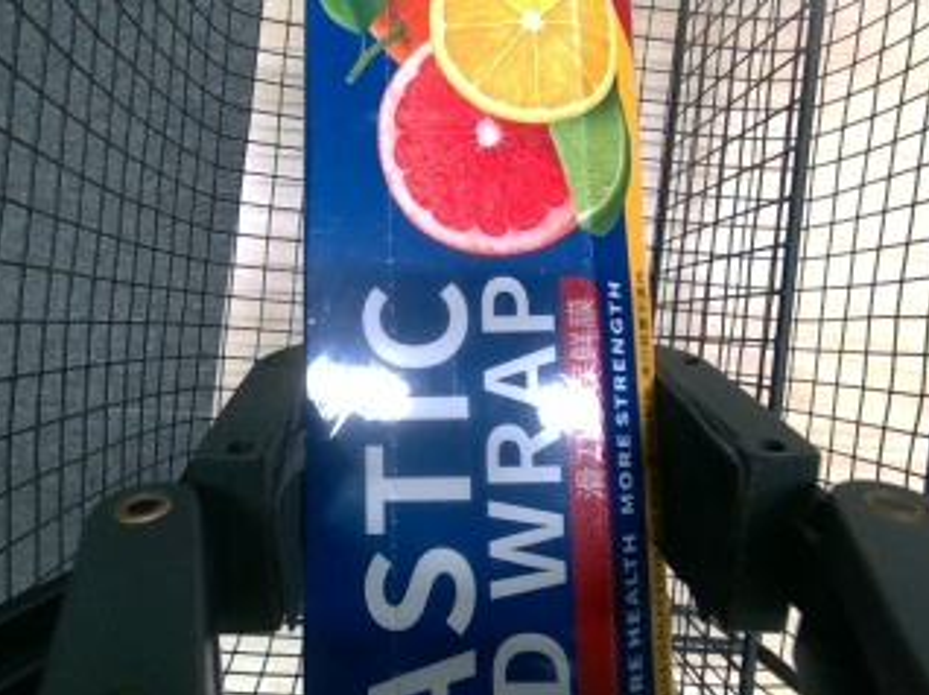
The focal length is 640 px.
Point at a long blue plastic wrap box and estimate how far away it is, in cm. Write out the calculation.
Pixel: (471, 363)
Endpoints: (304, 355), (648, 345)
Apparent size = sqrt((648 - 304)^2 + (355 - 345)^2) = 344 px
Actual size: about 4.0 cm
Distance = focal length * actual size / apparent size = 640 * 4.0 / 344 = 7.4 cm
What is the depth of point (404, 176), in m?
0.074
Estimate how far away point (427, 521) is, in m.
0.071
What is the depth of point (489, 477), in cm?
7.1
